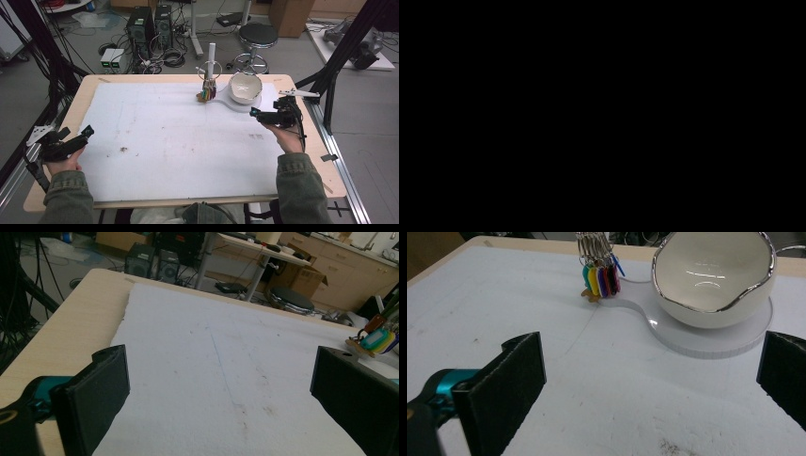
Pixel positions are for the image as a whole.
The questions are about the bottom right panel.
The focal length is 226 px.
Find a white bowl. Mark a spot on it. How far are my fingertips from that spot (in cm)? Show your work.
Where the fingertips would meet: pixel (644, 344), depth ≈ 11.2 cm
White bowl: pixel (714, 273), depth ≈ 29.6 cm
Ahead = object depth - fingertip depth = 29.6 - 11.2 = 18.4 cm
Right of the fingertips ≈ 10.6 cm
Down from the fingertips ≈ -8.2 cm
Straight-line distance = √(ahead² + right² + down²) = √(18.4² + 10.6² + (-8.2)²) = 22.8 cm
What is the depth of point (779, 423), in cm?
21.4
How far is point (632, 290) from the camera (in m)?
0.348
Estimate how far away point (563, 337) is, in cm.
33.0
